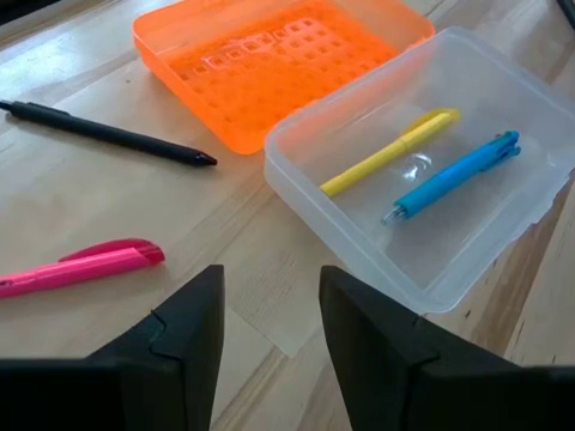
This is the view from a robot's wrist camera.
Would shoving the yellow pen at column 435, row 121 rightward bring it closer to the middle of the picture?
no
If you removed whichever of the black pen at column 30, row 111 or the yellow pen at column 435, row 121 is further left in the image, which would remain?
the yellow pen
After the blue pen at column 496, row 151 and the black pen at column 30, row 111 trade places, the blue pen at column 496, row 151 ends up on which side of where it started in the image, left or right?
left
